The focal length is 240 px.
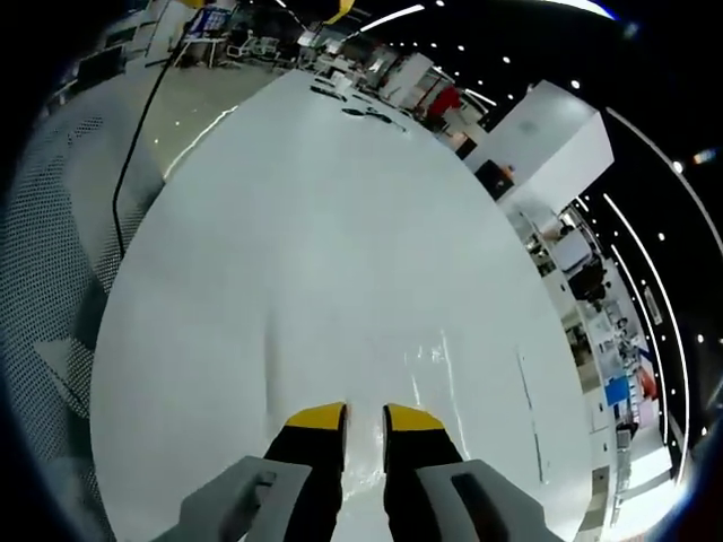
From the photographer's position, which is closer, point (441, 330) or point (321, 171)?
point (441, 330)

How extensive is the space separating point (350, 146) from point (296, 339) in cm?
46.0

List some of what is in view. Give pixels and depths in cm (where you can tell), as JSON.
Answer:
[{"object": "white table", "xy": [304, 203], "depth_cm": 28.5}, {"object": "chair", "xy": [57, 226]}, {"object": "clear plastic zip bag", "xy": [364, 359]}, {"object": "black cable", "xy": [132, 147]}]

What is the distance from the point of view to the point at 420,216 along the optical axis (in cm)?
43.5

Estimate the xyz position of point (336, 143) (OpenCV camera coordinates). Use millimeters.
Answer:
(-56, -312, 438)

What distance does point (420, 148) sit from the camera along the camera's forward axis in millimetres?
821

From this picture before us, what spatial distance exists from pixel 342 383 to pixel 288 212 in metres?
0.198

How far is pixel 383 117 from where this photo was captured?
82.8 centimetres

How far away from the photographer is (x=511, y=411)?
0.282 meters

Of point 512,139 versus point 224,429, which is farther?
point 512,139

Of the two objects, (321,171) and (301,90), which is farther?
(301,90)

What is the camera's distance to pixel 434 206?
0.504 metres

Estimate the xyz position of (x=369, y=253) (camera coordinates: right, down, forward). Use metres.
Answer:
(0.009, -0.046, 0.297)

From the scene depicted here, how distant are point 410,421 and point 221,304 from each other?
0.166 metres

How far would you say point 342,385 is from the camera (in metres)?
0.190

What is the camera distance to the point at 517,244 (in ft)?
2.763

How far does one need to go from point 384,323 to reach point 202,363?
0.178 metres

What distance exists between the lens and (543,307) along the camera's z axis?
63.2cm
